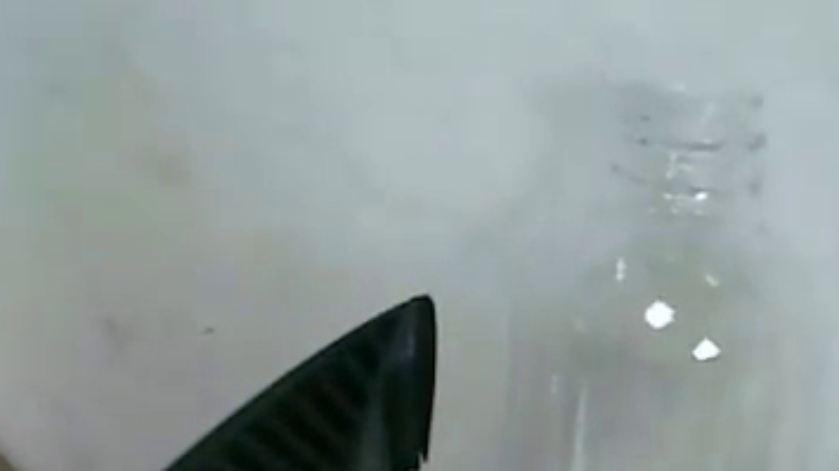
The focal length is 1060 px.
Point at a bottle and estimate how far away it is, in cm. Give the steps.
Location: (644, 398)
Opposite edges: (507, 436), (769, 455)
Apparent span = sqrt((769 - 507)^2 + (455 - 436)^2) = 263 px
Real span: about 4.4 cm
Depth = focal length * real span / apparent span = 1060 * 4.4 / 263 = 17.7 cm
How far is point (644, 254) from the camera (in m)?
0.173
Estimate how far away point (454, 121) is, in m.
0.178
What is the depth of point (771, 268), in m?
0.168
